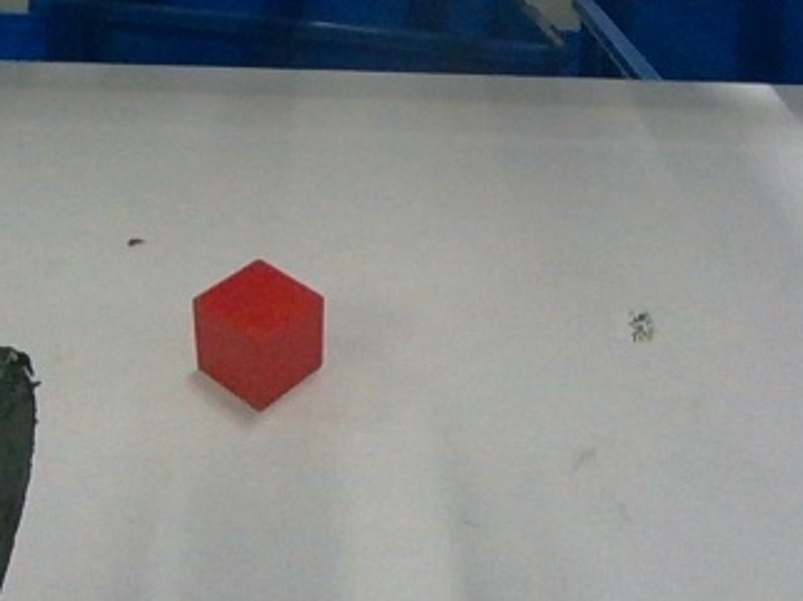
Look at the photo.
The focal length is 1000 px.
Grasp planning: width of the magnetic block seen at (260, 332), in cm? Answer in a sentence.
The physical width of the magnetic block seen at (260, 332) comes out to 5.3 cm.
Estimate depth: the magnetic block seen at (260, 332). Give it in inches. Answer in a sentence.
In camera coordinates, the magnetic block seen at (260, 332) has a depth of 14.0 in.
